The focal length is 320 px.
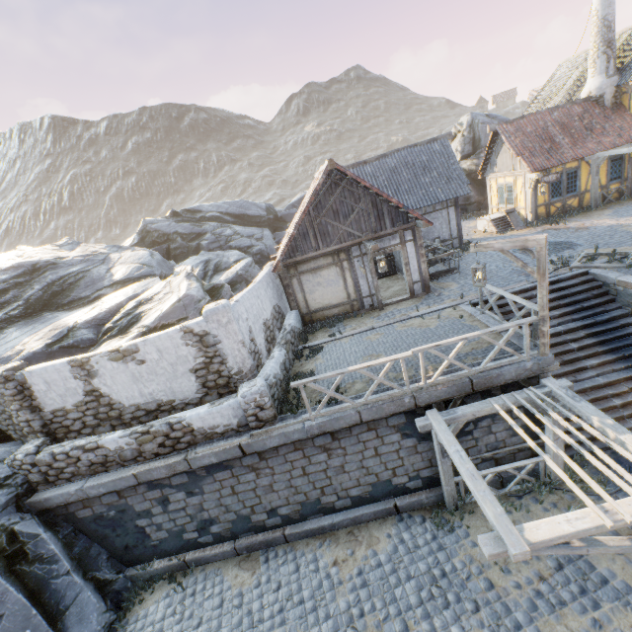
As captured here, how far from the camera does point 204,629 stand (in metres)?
7.41

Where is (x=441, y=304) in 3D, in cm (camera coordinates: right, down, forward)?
(483, -44, 1212)

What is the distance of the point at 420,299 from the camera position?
13125 millimetres

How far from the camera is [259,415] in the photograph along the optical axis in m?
8.04

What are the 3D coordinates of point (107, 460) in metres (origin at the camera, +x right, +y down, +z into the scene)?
(-5.55, 3.84, 8.39)

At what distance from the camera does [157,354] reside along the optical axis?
845 centimetres

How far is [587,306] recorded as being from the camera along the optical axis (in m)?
10.7

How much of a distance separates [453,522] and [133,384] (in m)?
9.12

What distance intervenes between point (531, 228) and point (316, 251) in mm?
13611

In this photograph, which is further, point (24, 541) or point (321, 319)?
point (321, 319)

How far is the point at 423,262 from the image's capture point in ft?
42.5

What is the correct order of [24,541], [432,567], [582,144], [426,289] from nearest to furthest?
[432,567] → [24,541] → [426,289] → [582,144]

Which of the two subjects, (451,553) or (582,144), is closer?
(451,553)

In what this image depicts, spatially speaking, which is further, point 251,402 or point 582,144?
point 582,144

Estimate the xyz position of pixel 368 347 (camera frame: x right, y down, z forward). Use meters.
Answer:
(1.79, 1.05, 10.70)

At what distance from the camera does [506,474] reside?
27.5 feet

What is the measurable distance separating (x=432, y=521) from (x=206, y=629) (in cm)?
592

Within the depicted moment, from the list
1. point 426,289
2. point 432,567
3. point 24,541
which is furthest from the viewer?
point 426,289

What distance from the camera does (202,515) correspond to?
8695 mm

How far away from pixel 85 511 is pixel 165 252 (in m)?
22.1

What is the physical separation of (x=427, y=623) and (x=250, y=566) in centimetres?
452

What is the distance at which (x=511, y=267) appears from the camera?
13578 mm

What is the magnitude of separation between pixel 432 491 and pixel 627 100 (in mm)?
23513
